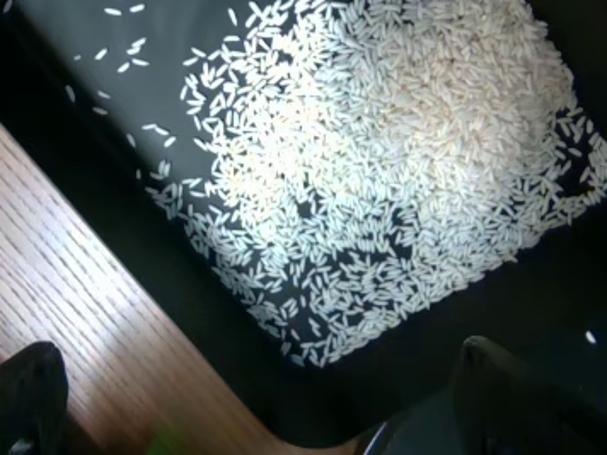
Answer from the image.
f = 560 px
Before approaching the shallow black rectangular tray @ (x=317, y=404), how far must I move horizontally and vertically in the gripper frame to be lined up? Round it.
To line the gripper up with the shallow black rectangular tray @ (x=317, y=404) in its own frame, it should move 0.03 metres right and 0.13 metres down.

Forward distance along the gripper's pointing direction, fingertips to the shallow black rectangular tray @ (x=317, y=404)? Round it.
0.11 metres along the approach axis.

